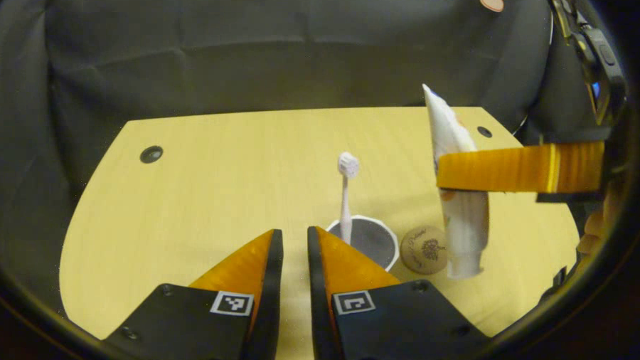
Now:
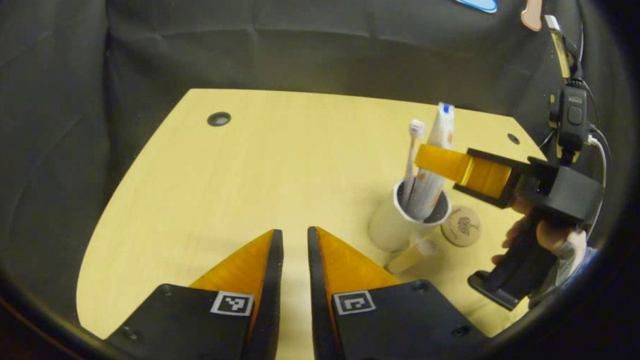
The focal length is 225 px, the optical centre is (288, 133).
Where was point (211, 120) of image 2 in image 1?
[144, 156]
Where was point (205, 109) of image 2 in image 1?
[139, 144]
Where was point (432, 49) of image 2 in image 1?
[379, 46]
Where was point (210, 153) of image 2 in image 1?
[145, 191]
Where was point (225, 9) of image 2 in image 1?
[150, 31]
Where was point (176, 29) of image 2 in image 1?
[108, 58]
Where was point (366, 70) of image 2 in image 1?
[306, 78]
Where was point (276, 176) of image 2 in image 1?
[210, 212]
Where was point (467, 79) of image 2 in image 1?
[424, 73]
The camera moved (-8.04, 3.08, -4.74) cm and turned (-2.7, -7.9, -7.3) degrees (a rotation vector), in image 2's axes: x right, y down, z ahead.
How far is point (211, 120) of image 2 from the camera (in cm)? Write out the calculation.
Same point in image 1: (144, 156)
Lens distortion: too large to triangulate
Depth ~ 57.0 cm
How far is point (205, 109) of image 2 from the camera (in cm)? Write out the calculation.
Same point in image 1: (139, 144)
Lens distortion: too large to triangulate
Depth ~ 61.4 cm
